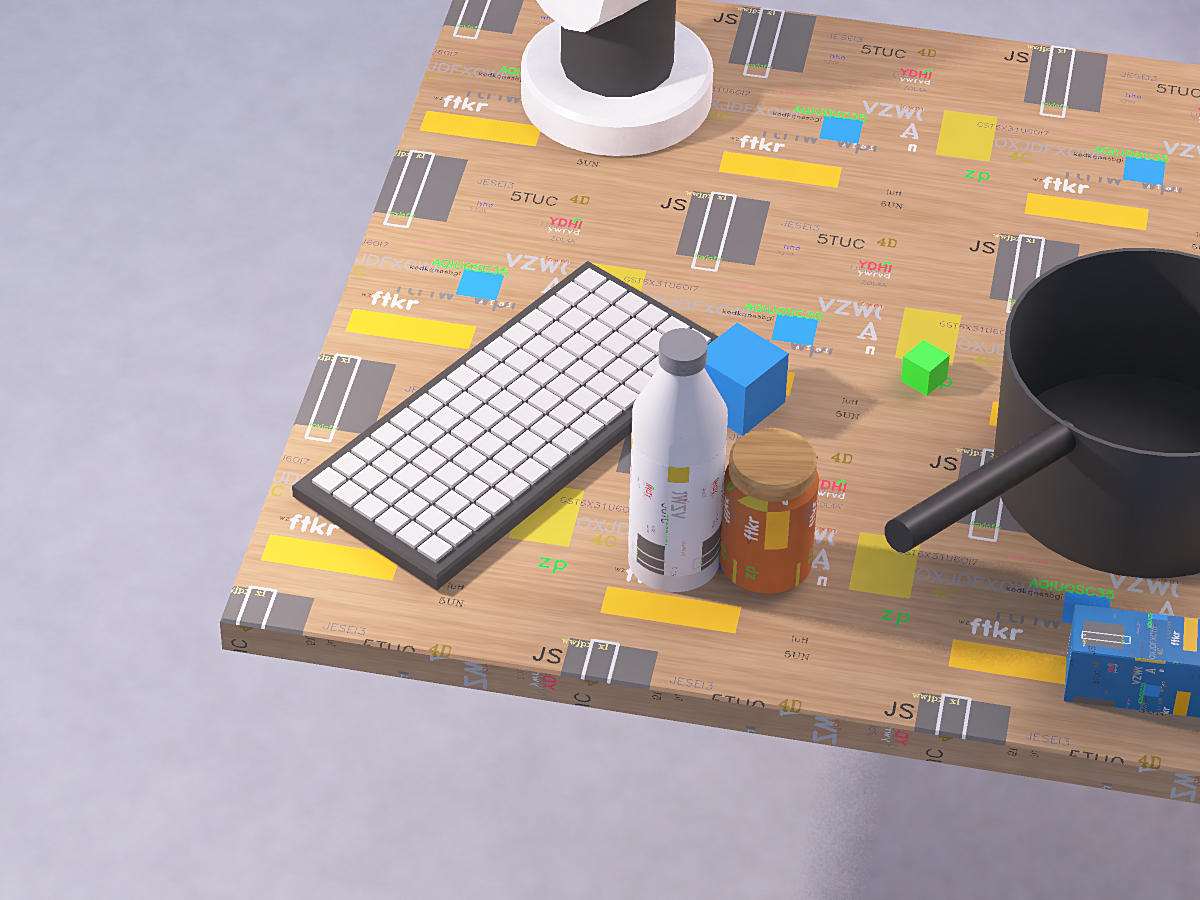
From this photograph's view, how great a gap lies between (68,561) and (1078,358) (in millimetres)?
1120

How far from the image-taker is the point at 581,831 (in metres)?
2.93

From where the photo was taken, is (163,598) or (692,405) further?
(163,598)

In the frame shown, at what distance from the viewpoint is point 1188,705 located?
2182 mm

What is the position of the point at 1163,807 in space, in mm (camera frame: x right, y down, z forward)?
(480, 304, 2960)

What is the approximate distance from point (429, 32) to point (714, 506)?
158.4 centimetres

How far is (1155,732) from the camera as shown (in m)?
2.18

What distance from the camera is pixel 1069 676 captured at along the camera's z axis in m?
2.18

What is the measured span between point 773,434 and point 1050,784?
0.86m

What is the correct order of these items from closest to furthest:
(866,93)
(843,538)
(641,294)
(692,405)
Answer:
1. (692,405)
2. (843,538)
3. (641,294)
4. (866,93)

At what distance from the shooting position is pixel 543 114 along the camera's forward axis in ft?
8.44

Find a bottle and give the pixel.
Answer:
(677, 469)

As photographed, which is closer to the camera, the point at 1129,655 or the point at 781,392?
the point at 1129,655

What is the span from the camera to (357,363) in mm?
2410

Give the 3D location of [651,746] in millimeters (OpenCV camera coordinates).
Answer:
(44, 256, 3000)

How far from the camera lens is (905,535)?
210.7 centimetres

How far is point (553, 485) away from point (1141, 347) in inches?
16.60

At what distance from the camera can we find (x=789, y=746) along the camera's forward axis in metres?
3.00
